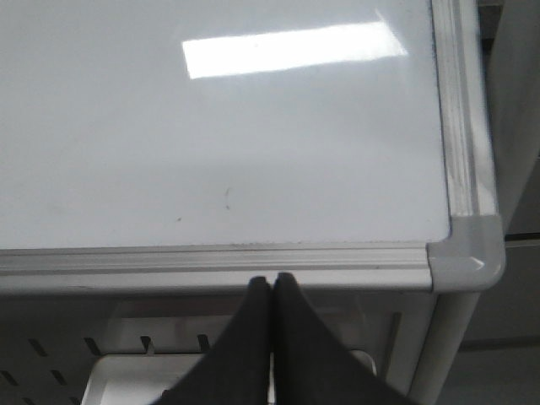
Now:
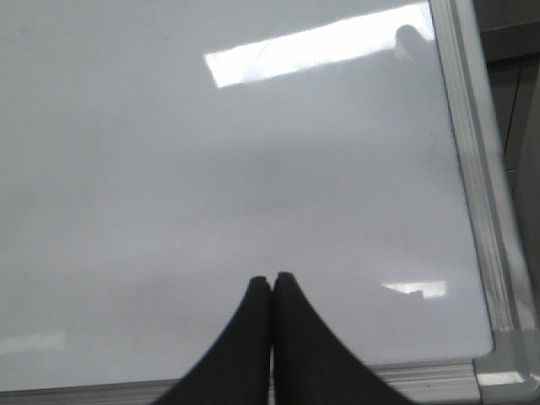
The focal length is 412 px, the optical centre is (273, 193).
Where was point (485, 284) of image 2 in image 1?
[447, 168]
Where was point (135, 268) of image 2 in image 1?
[62, 126]
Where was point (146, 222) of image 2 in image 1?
[81, 76]
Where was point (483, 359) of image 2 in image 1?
[437, 245]
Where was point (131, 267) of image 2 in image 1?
[58, 125]
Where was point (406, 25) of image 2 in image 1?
out of view
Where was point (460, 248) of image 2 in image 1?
[425, 130]
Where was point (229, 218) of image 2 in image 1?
[178, 81]
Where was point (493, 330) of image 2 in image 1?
[450, 215]
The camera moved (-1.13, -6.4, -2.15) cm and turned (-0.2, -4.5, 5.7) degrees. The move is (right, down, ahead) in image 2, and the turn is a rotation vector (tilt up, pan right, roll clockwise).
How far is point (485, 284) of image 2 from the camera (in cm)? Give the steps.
In image 1: (447, 168)
Lens distortion: small
Without the rotation = (447, 168) rotated by (0.2, 4.5, -5.7) degrees = (483, 146)
Disparity in y = 146 − 284 = -138 px
Pixels from centre = 146 − 193 = -47 px
Depth = (focal length × move down − pixels from centre × move ahead) ÷ disparity = (412 × (-6.4) − (-47) × (-2.15)) ÷ (-138) = (-2636.8 − 101.05) ÷ (-138) = -2737.85 ÷ (-138) = 19.8 cm
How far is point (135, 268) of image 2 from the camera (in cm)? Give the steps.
In image 1: (62, 126)
Lens distortion: small
Without the rotation = (62, 126) rotated by (0.2, 4.5, -5.7) degrees = (96, 146)
Disparity in y = 146 − 268 = -122 px
Pixels from centre = 146 − 193 = -47 px
Depth = (focal length × move down − pixels from centre × move ahead) ÷ disparity = (412 × (-6.4) − (-47) × (-2.15)) ÷ (-122) = (-2636.8 − 101.05) ÷ (-122) = -2737.85 ÷ (-122) = 22.4 cm
